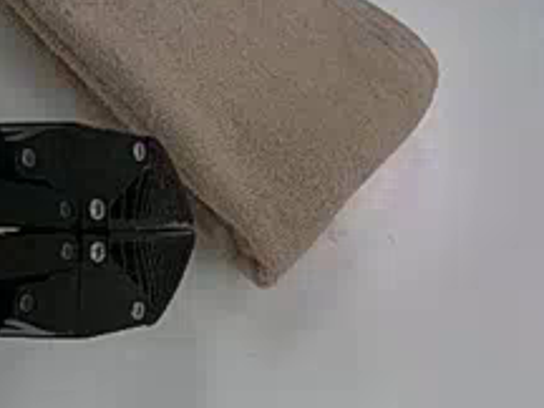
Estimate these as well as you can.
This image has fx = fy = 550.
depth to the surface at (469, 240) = 353mm
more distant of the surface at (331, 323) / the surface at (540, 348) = the surface at (540, 348)
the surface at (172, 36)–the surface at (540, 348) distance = 299mm
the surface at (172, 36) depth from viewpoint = 273mm
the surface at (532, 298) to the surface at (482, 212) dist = 72mm
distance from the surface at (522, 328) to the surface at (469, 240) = 71mm
